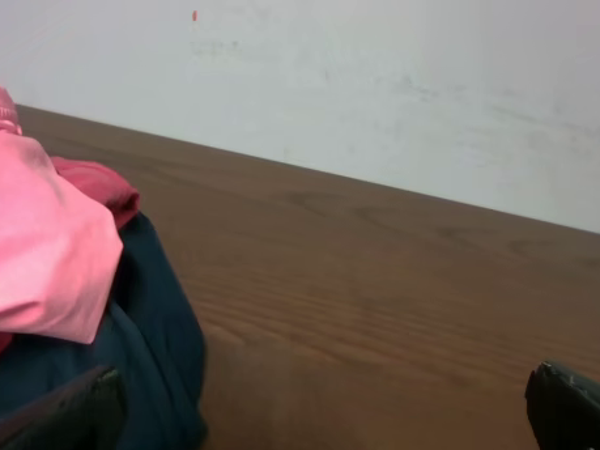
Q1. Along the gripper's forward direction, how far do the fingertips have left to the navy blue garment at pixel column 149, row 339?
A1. Approximately 5.1 inches.

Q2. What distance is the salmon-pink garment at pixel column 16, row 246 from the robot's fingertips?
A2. The fingertips are 6.7 inches from the salmon-pink garment at pixel column 16, row 246.

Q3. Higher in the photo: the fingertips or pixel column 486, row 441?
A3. The fingertips are higher in the photo.

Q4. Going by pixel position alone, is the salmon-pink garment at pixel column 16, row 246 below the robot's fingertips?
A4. No.

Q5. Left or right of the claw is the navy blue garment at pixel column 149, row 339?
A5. Left.

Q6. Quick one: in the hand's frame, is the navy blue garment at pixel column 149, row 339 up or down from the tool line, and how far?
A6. The up/down move of the end effector in its own frame that lines it up with the navy blue garment at pixel column 149, row 339 is 3.7 inches down.

